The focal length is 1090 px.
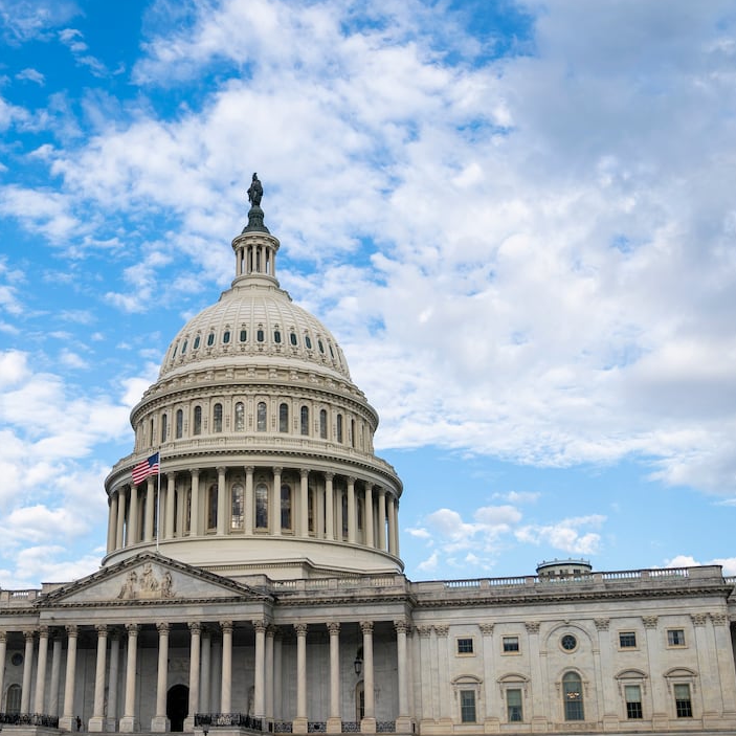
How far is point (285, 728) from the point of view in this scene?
74.7m

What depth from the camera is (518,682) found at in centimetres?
7437

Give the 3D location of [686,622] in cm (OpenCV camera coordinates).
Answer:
(2131, 1709, 7298)

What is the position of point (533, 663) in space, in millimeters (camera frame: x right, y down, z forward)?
(11312, 20249, 74446)

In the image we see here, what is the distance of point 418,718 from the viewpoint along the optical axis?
7480cm

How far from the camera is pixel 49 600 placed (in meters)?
79.1

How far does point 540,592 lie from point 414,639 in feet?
31.4

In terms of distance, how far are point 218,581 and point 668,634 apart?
101 ft

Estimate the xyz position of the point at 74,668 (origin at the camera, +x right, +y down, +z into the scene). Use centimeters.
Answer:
(-2107, 2164, 7795)

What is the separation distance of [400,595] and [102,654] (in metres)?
21.6

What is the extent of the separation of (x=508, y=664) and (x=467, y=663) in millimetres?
2842

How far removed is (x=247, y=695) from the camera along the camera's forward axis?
79.6m

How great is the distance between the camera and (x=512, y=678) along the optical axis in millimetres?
74490

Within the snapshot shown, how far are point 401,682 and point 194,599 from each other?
15.6 m

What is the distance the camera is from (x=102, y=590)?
78.4 meters

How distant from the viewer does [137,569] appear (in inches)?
3077

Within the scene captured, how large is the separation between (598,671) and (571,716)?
11.5 ft

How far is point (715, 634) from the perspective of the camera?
2837 inches
